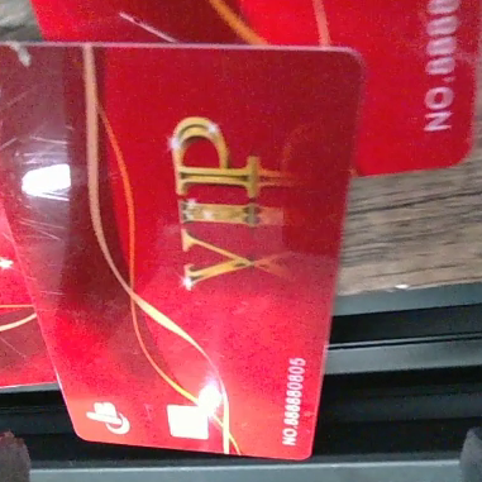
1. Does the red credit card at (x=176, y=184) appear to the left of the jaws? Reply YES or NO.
YES
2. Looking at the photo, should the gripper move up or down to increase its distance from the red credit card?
down
